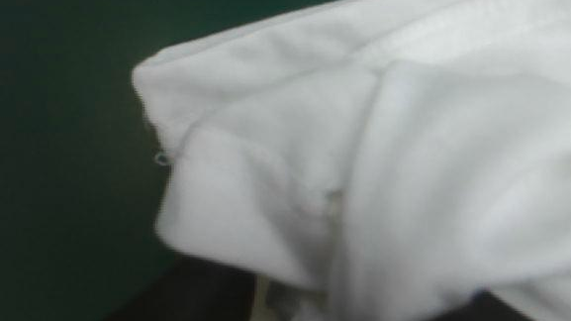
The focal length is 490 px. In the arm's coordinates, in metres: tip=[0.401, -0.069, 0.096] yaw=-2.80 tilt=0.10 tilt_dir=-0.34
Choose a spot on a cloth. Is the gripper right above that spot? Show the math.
Cloth: at (475, 144)
Going straight down, the gripper lands at: (320, 221)
Offset right in the image ≈ 0.036 m
Offset up in the image ≈ 0.023 m
Image right, in the arm's axes = (cos(yaw), sin(yaw)) = (cos(-2.80), sin(-2.80)) = (-0.942, -0.335)
Image up, in the arm's axes = (-sin(yaw), cos(yaw)) = (0.335, -0.942)
Move = offset right × image right + offset up × image up = 0.036 × (-0.942, -0.335) + 0.023 × (0.335, -0.942) = (-0.026, -0.034) m
Target = tip + move = (0.401, -0.069) + (-0.026, -0.034) = (0.375, -0.103) m
Length of the move = √((-0.026)² + (-0.034)²) = 0.043 m
Lined up (within 0.02 m)? 0.043 ≥ 0.02, so no
